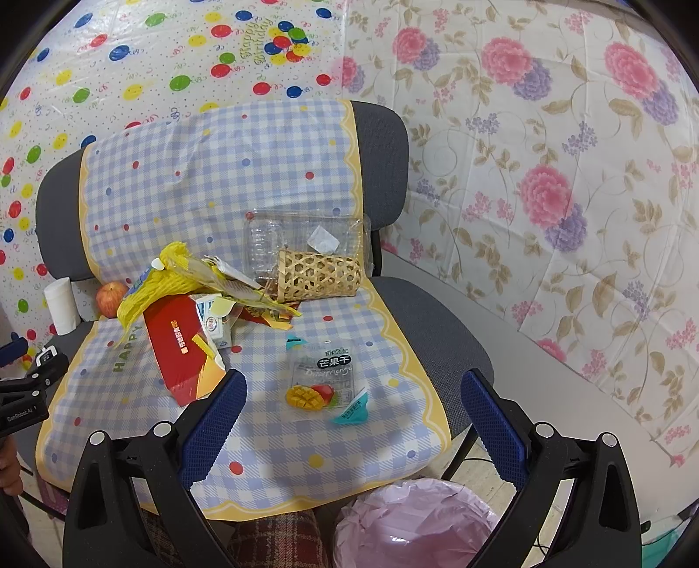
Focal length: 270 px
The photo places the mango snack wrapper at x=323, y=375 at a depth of 32 centimeters.
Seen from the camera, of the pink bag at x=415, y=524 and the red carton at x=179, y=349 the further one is the pink bag.
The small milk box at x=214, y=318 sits 30 centimeters from the camera.
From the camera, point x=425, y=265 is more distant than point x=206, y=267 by 35 centimeters.
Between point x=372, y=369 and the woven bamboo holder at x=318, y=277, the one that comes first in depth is point x=372, y=369.
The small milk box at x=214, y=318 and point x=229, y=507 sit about 23 centimeters from each other.
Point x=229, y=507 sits 20 centimeters from the camera.
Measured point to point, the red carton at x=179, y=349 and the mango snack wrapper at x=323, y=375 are 18 centimeters apart.
